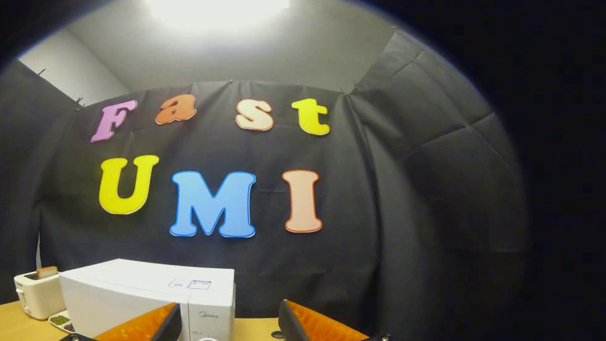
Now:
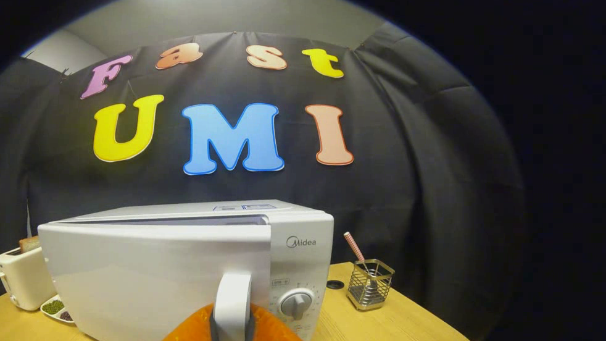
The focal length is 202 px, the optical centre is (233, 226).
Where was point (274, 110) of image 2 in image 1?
[251, 179]
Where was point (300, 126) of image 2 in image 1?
[274, 195]
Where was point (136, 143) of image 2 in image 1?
[133, 201]
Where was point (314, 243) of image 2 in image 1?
[216, 316]
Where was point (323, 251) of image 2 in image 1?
[223, 321]
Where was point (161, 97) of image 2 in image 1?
[157, 158]
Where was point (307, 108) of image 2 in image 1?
[284, 174]
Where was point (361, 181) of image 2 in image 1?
[325, 246]
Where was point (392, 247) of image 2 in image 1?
[349, 305]
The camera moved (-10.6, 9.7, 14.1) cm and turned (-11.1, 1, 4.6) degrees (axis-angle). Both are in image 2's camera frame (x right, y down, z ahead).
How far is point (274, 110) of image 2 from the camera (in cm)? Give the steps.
Match in image 1: (251, 179)
Lens distortion: too large to triangulate
Depth by eye ≈ 59.0 cm
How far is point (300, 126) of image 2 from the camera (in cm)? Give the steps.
Match in image 1: (274, 195)
Lens distortion: too large to triangulate
Depth by eye ≈ 59.7 cm
